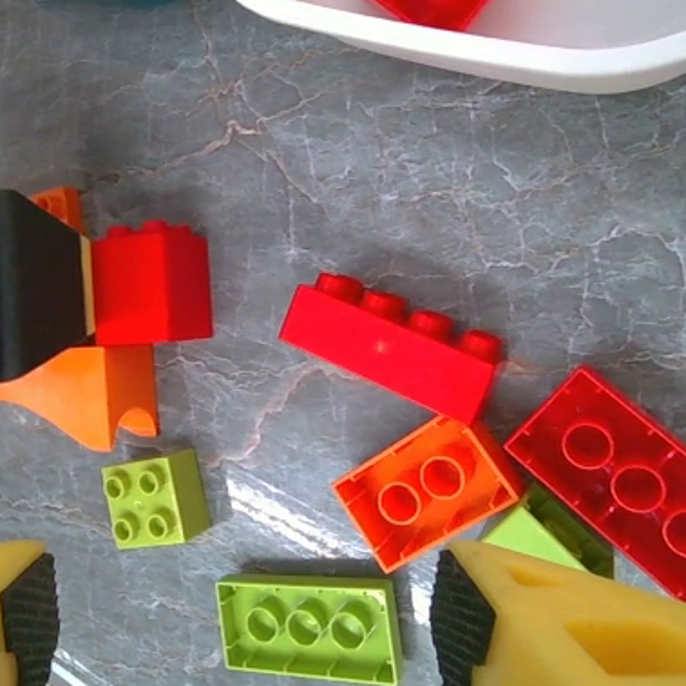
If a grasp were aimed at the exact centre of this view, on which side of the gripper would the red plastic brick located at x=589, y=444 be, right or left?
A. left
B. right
B

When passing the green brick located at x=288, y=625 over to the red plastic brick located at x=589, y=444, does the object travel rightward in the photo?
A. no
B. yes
B

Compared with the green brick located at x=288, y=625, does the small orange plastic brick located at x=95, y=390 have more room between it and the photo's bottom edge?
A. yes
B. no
A

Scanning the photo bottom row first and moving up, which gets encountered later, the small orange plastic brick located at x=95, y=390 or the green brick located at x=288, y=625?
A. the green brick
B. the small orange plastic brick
B

